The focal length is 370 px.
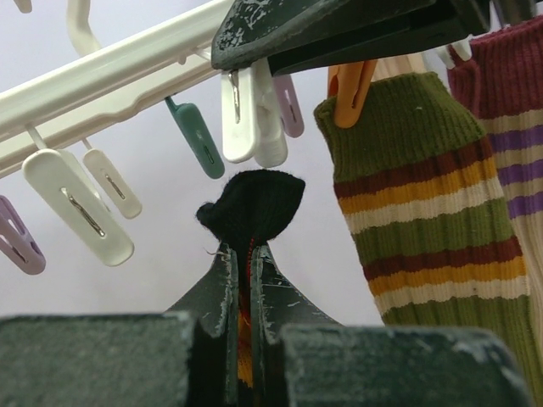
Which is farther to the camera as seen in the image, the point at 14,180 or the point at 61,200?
the point at 14,180

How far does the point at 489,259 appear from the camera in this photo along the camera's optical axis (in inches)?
6.93

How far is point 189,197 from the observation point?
19.18 inches

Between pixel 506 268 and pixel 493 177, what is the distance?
0.042 meters

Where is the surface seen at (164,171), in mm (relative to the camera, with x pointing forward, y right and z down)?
(474, -142, -42)

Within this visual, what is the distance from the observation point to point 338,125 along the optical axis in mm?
172

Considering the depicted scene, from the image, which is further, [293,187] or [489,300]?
[489,300]

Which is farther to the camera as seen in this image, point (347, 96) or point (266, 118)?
point (347, 96)

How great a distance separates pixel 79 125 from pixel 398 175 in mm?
162

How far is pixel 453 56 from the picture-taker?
0.600 ft

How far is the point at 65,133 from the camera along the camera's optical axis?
183mm

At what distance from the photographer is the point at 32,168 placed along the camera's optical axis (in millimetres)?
131

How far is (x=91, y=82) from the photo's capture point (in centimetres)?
13.7

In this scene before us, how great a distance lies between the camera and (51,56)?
41.9 centimetres

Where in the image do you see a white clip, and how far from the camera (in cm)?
(240, 119), 13.0 cm

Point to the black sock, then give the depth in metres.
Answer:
(253, 203), 0.142 metres

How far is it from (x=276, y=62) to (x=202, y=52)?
3.9 cm

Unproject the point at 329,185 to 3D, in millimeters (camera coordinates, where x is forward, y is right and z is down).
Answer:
(579, 89, -28)
